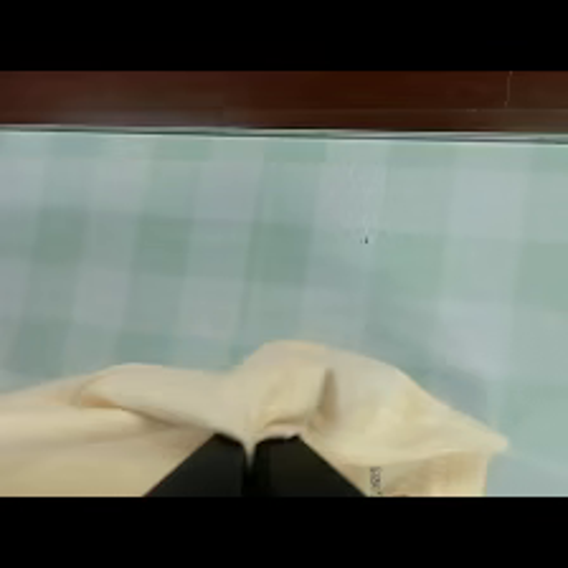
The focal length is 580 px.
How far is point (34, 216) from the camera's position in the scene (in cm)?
41.2

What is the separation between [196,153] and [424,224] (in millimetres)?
153

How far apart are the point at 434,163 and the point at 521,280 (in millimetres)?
83

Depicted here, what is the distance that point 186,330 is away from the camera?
0.370m

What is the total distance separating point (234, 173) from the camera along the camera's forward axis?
1.223 feet

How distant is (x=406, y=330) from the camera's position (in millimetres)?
333

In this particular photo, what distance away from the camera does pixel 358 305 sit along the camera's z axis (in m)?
0.340

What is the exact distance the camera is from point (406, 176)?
0.343 m

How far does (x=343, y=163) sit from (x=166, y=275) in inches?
5.20

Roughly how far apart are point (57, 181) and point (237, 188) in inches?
5.25

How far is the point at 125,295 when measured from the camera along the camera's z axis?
0.385 meters

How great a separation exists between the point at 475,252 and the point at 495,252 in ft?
0.035

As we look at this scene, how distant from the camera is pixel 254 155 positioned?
370 millimetres

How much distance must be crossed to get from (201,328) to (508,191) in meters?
0.195

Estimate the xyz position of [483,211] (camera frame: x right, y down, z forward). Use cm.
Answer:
(13.4, -5.9, 33.0)

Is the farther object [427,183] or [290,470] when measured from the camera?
[427,183]

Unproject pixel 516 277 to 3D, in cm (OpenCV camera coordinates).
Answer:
(14.6, -2.1, 31.6)

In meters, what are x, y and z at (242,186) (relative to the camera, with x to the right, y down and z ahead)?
(-0.003, -0.083, 0.371)

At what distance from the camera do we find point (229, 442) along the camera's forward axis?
0.543ft

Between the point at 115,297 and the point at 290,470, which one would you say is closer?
the point at 290,470
